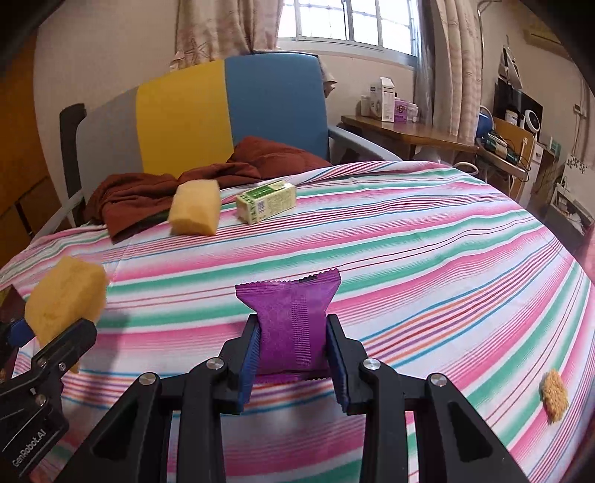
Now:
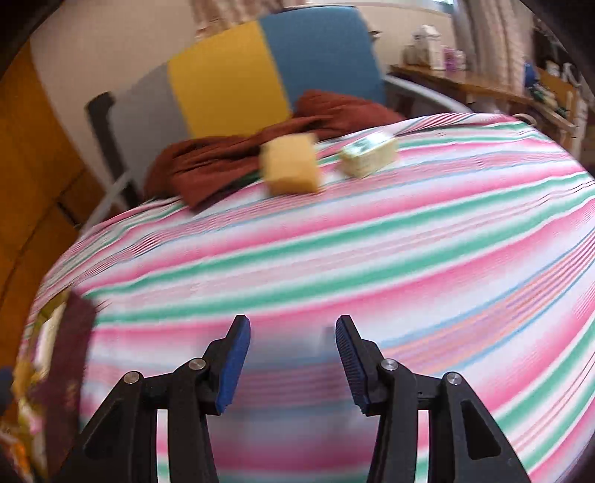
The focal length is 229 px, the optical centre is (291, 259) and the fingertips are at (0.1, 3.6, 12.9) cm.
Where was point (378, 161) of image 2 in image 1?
[273, 208]
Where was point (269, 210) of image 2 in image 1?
[167, 248]
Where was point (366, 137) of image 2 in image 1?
[268, 185]
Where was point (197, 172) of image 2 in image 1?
[122, 205]
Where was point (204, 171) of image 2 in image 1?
[128, 205]
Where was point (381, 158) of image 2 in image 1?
[276, 205]
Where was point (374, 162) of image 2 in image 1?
[268, 208]
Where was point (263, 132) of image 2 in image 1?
[183, 174]
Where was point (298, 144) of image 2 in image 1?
[205, 189]
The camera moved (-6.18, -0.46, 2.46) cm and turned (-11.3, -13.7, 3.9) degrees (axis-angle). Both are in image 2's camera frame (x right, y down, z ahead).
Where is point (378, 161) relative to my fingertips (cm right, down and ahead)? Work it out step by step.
Match in image 1: (273, 208)
Lens distortion: too large to triangulate
Depth by eye ≈ 22.3 cm
Right of the camera ≈ 9.5 cm
Down from the camera ≈ -10.8 cm
Offset = (right, down, depth) − fingertips = (9.5, -10.8, 22.3) − (0.1, 3.6, 12.9) = (9.4, -14.4, 9.4) cm
Between the fingers? no
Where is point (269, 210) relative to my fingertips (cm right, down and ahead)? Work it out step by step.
Match in image 1: (167, 248)
Lens distortion: too large to triangulate
Depth by eye ≈ 23.0 cm
Right of the camera = (x − centre x) × depth ÷ focal length = (269 − 291) × 23.0 ÷ 229 = -2.2 cm
Down from the camera = (y − centre y) × depth ÷ focal length = (210 − 259) × 23.0 ÷ 229 = -4.9 cm
Offset = (right, down, depth) − fingertips = (-2.2, -4.9, 23.0) − (0.1, 3.6, 12.9) = (-2.3, -8.5, 10.1) cm
Between the fingers? no
